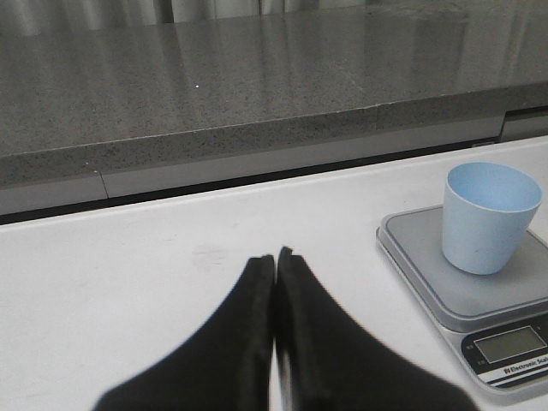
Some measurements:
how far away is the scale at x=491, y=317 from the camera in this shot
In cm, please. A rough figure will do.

35 cm.

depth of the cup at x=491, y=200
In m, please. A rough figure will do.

About 0.39 m from the camera.

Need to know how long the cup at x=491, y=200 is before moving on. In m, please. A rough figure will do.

Roughly 0.10 m.

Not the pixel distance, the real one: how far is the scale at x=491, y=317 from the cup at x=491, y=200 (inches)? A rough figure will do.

Close to 4 in.

